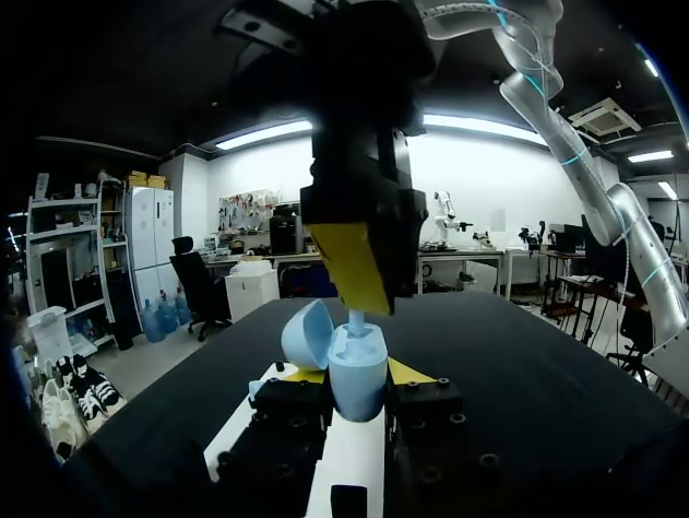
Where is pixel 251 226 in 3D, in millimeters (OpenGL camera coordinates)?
(-1389, 491, -3234)

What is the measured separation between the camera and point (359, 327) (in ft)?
0.321

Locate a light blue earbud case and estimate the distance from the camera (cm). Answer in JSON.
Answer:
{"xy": [357, 378], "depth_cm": 8.4}

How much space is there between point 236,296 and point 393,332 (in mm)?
2082

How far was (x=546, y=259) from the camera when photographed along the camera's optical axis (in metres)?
2.598

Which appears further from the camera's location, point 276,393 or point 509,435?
point 509,435

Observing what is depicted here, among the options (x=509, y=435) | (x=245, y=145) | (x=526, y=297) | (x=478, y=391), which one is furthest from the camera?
(x=245, y=145)

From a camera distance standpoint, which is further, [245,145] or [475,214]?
[245,145]

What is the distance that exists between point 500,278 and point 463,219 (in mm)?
1044

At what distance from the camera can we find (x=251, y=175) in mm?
3239

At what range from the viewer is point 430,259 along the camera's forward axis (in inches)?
81.07

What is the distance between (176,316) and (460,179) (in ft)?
13.621

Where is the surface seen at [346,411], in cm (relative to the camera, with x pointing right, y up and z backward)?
(0.0, -6.8, -8.8)

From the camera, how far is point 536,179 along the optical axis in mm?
2542

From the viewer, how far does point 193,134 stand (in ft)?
9.248

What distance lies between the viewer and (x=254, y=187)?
324.1 centimetres

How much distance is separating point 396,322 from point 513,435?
0.335m

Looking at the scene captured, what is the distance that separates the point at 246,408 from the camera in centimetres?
19.9
